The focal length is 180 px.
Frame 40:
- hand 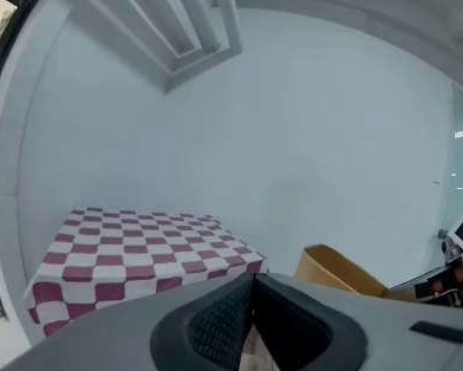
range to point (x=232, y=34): 1017 mm.
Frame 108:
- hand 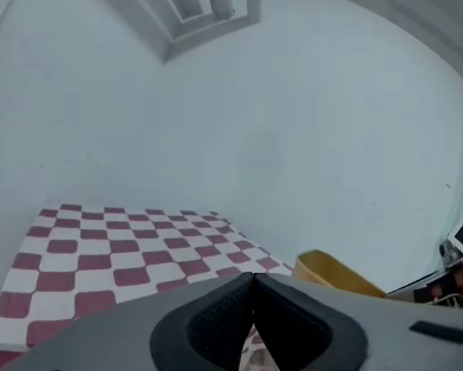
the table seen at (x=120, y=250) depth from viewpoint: 460 mm.
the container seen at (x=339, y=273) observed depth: 228 mm.
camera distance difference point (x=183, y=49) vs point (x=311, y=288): 909 mm.
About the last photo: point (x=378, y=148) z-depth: 888 mm.
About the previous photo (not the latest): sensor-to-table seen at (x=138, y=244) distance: 619 mm.
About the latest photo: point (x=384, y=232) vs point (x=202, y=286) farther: Point (x=384, y=232).
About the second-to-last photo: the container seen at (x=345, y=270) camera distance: 232 mm.
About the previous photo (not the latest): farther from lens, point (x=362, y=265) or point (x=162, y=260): Point (x=362, y=265).
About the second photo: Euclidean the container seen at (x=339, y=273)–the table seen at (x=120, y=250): 536 mm.
